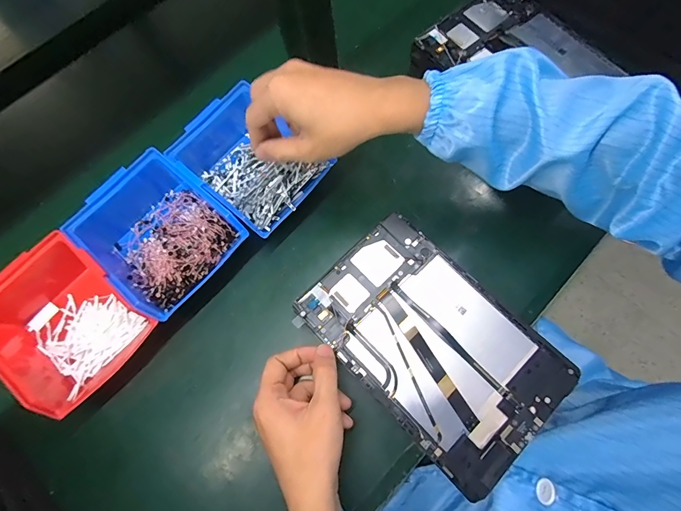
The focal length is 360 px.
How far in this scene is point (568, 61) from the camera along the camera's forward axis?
0.396 meters

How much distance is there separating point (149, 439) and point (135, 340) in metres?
0.099

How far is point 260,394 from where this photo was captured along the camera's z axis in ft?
1.003

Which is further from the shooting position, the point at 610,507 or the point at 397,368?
the point at 397,368

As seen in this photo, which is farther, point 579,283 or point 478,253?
point 579,283

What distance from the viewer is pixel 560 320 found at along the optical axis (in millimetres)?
1058

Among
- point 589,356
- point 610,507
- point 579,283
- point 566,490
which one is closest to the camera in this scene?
point 610,507

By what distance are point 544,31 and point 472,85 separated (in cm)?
24.7

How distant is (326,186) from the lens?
44.4cm

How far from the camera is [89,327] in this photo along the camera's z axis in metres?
0.383

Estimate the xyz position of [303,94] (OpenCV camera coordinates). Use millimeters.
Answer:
(-28, -124, 282)

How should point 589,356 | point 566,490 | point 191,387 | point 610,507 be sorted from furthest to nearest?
point 589,356, point 191,387, point 566,490, point 610,507

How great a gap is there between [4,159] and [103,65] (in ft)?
1.082

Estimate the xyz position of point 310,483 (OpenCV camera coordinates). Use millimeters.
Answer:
(-22, 174, 272)

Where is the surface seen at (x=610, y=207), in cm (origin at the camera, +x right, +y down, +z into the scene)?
(24.1, -4.3, 30.9)

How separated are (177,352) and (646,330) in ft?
3.851

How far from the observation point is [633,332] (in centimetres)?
96.4

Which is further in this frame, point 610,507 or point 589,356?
point 589,356

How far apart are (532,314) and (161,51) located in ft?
3.560

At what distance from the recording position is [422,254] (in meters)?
0.367

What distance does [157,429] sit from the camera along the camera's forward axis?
1.179 feet

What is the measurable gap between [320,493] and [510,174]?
30.0 centimetres

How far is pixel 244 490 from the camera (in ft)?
1.119
